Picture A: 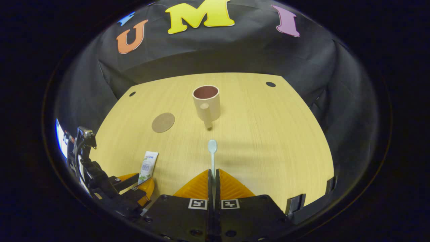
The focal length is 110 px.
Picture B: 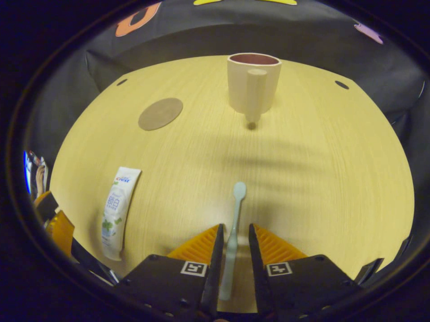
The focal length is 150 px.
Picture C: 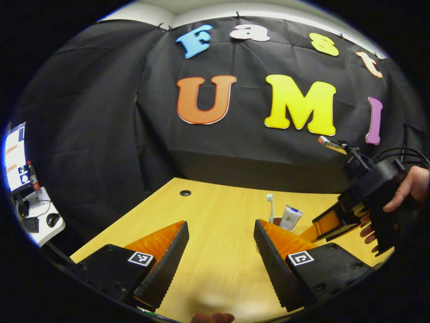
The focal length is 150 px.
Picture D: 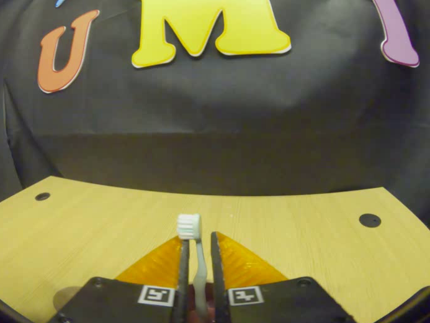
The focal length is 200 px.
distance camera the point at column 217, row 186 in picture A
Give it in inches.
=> around 3.9 inches
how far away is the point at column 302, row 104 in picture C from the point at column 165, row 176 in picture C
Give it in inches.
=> around 31.3 inches
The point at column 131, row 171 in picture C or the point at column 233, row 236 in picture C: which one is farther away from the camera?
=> the point at column 131, row 171 in picture C
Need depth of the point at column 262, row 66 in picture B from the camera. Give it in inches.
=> around 5.3 inches
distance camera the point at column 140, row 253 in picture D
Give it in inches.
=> around 10.9 inches
